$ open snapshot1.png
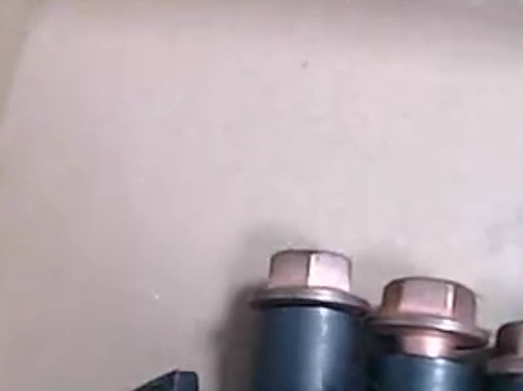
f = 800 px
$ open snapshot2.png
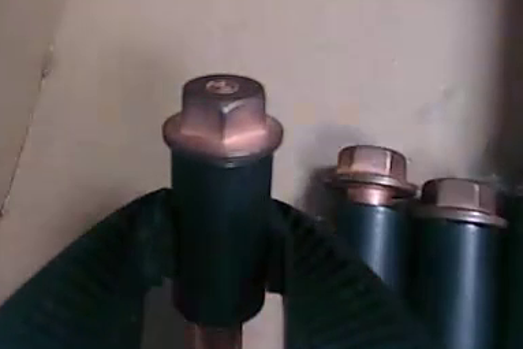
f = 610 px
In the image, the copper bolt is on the right.
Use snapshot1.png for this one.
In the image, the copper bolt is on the right.
